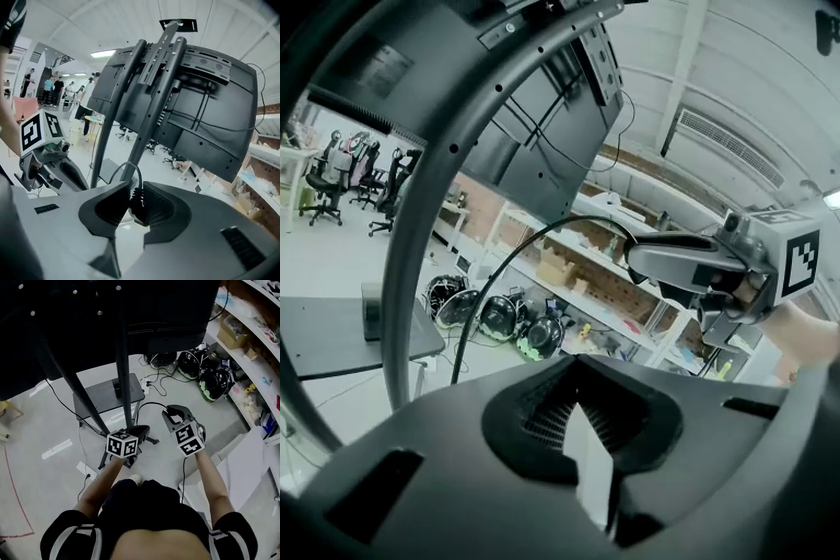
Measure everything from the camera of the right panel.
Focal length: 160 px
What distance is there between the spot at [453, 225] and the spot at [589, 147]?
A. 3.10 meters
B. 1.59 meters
A.
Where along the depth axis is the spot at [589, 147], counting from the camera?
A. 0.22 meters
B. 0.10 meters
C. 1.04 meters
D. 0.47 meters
D.
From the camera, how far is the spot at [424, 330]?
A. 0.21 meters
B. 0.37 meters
B.
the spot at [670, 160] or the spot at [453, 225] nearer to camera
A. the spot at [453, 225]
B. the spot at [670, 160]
B.
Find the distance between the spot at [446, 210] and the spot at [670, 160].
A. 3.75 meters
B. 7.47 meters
A.
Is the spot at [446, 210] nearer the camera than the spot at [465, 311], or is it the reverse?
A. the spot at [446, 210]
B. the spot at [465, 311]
B.
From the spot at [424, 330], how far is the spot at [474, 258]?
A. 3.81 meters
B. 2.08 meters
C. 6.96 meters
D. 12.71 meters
B.
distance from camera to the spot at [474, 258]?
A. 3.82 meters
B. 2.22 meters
B.
